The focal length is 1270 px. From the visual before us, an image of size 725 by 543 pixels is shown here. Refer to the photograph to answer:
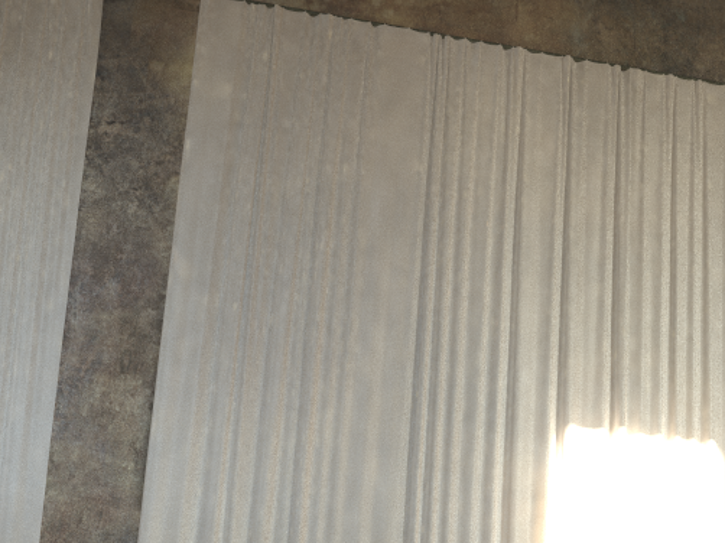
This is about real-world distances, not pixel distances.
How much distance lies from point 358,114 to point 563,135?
2.28 meters

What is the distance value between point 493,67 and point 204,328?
4.42 metres

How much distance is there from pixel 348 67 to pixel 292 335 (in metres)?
3.06

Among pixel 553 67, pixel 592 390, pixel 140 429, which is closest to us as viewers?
pixel 140 429

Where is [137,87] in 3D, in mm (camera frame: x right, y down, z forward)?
(-2300, -1851, 13709)

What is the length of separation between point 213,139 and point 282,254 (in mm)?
1407

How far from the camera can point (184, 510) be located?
1198 cm

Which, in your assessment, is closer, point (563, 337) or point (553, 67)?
point (563, 337)

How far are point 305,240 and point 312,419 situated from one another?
6.26ft

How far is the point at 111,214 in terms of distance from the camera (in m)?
13.2

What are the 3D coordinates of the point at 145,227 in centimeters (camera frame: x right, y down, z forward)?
(-218, -42, 1317)

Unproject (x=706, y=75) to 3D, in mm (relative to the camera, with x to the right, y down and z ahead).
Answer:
(3993, -2235, 15062)

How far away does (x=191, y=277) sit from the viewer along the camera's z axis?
12.9 m

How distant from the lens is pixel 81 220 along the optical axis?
13079 millimetres

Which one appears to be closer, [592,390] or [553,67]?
[592,390]

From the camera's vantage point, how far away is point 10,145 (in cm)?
1302

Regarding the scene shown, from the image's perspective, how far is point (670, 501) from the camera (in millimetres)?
12949

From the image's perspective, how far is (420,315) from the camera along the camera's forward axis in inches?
521

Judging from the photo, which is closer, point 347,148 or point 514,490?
point 514,490

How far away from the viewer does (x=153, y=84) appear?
1375 cm

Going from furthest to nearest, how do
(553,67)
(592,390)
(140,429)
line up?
1. (553,67)
2. (592,390)
3. (140,429)

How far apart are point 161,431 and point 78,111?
3399 millimetres

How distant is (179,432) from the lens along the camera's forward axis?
12.3 metres
